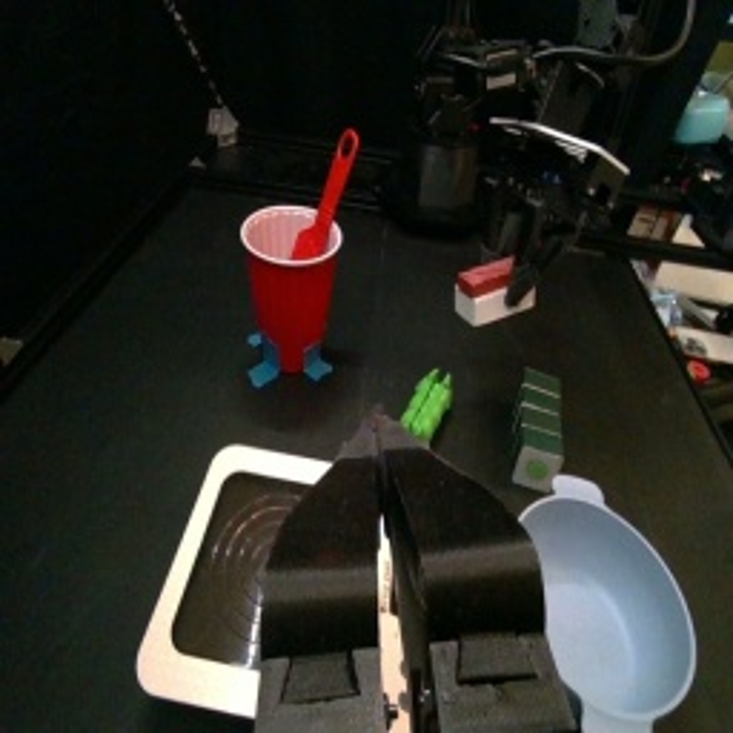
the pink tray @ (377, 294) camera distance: Not in this picture
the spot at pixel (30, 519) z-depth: 37.4 cm
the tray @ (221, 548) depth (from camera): 34.8 cm
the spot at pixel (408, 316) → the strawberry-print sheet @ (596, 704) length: No strawberry-print sheet in this image
